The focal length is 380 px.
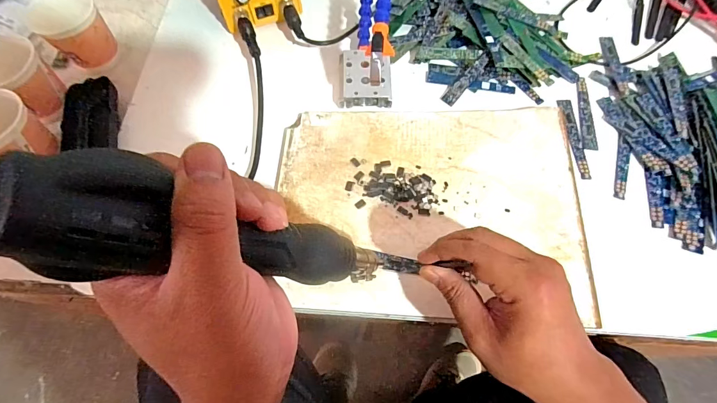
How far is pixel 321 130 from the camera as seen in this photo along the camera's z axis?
410mm

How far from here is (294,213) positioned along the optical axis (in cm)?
37.4

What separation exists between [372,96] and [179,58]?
0.243 metres

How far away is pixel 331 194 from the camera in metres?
0.379

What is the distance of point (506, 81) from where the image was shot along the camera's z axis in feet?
1.448

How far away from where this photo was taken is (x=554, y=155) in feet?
1.298

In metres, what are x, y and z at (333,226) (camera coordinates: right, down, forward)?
(-0.024, 0.024, 0.366)

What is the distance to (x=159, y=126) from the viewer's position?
0.419 meters

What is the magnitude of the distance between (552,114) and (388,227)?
22.5 cm

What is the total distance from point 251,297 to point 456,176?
0.275 meters

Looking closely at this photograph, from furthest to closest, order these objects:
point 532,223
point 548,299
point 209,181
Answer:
point 532,223, point 548,299, point 209,181

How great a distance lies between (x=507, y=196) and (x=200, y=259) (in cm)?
31.6

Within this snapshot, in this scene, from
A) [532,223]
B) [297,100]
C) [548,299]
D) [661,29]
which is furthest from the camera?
[661,29]

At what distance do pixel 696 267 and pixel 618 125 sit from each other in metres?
0.160

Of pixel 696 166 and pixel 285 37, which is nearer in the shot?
pixel 696 166

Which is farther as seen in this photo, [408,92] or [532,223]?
[408,92]

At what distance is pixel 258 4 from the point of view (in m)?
0.444

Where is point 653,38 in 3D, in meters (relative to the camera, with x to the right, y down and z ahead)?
(0.364, -0.201, 0.470)

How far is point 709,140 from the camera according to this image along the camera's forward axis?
15.40 inches

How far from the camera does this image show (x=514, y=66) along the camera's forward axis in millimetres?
437

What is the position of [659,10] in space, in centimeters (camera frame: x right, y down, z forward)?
(38.5, -24.4, 48.7)

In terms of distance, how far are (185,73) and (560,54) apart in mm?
444

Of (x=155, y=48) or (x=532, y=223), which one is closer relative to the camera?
(x=532, y=223)
